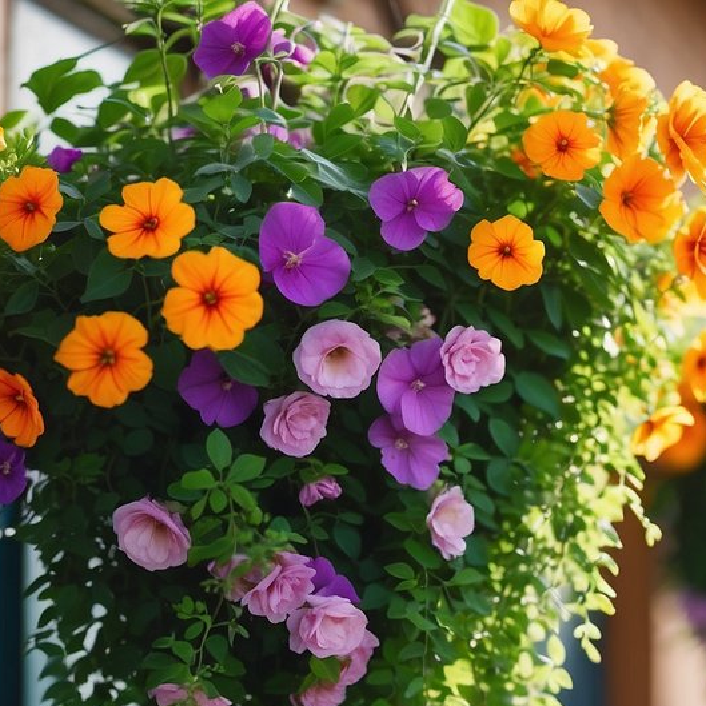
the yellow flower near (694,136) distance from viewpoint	119.7 cm
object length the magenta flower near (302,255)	5.4 cm
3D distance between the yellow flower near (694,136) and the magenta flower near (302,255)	23.7 cm
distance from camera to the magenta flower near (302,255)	110.6 cm
